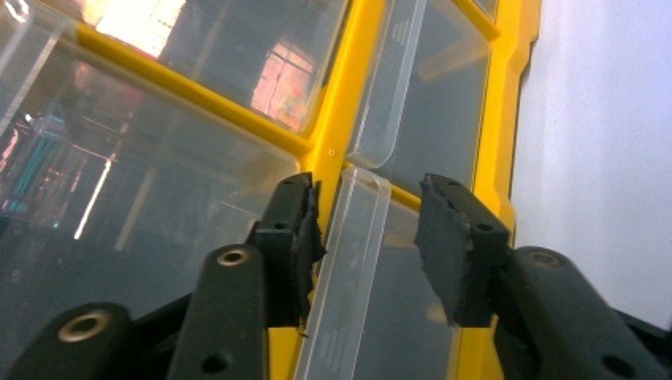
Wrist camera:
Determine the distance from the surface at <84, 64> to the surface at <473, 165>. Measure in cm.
16.2
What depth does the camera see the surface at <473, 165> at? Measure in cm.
17.6
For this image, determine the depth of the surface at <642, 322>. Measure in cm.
6.0
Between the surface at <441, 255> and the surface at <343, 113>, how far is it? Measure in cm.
6.4
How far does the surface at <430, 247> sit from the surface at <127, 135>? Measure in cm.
8.9
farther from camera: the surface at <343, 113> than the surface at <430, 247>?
Yes
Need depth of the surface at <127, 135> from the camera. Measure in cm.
9.5
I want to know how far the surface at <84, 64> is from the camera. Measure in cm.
8.7
